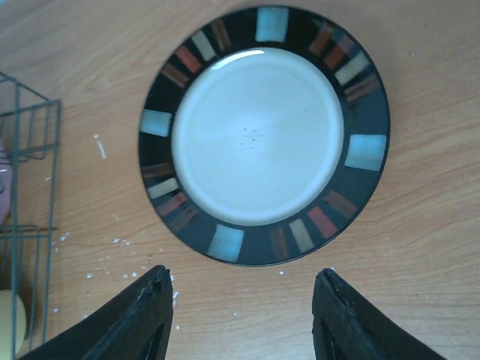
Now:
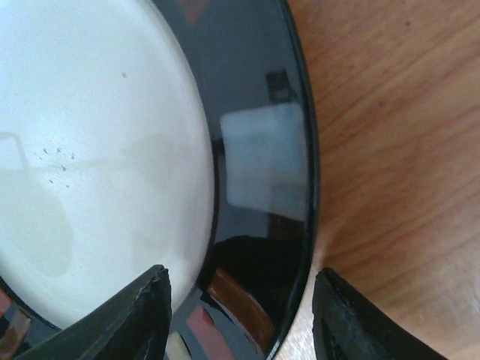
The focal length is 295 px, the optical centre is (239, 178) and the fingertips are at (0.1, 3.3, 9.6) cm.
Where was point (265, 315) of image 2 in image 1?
[353, 206]
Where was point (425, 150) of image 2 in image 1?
[416, 165]
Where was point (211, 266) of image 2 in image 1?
[327, 190]
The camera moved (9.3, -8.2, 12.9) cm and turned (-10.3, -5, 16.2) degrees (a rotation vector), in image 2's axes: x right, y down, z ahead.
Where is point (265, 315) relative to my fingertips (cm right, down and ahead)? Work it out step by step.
In image 1: (353, 206)
Lens distortion: small
Without the rotation = (353, 206) rotated by (10.3, 5, -16.2) degrees = (380, 115)
Shift in y = 115 - 315 = -200 px
Pixels from centre = 115 - 178 = -63 px
Depth = (focal length * move down - pixels from centre * move ahead) / shift = (295 * (-8.2) - (-63) * 12.9) / (-200) = (-2419 - (-812.7)) / (-200) = -1606.3 / (-200) = 8.0 cm
Right of the camera = (x - centre x) * depth / focal length = (265 - 239) * 8.0 / 295 = 0.7 cm
Down from the camera = (y - centre y) * depth / focal length = (315 - 178) * 8.0 / 295 = 3.7 cm
Offset = (right, down, depth) - fingertips = (0.7, 3.7, 8.0) - (0.1, 3.3, 9.6) = (0.6, 0.4, -1.6) cm
Between the fingers? yes
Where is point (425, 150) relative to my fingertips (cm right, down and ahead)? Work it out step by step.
In image 1: (416, 165)
Lens distortion: small
Without the rotation = (416, 165) rotated by (10.3, 5, -16.2) degrees = (441, 51)
Shift in y = 51 - 150 = -99 px
Pixels from centre = 51 - 178 = -127 px
Depth = (focal length * move down - pixels from centre * move ahead) / shift = (295 * (-8.2) - (-127) * 12.9) / (-99) = (-2419 - (-1638.3)) / (-99) = -780.7 / (-99) = 7.9 cm
Right of the camera = (x - centre x) * depth / focal length = (425 - 239) * 7.9 / 295 = 5.0 cm
Down from the camera = (y - centre y) * depth / focal length = (150 - 178) * 7.9 / 295 = -0.7 cm
Offset = (right, down, depth) - fingertips = (5.0, -0.7, 7.9) - (0.1, 3.3, 9.6) = (4.9, -4.0, -1.7) cm
Between the fingers? no
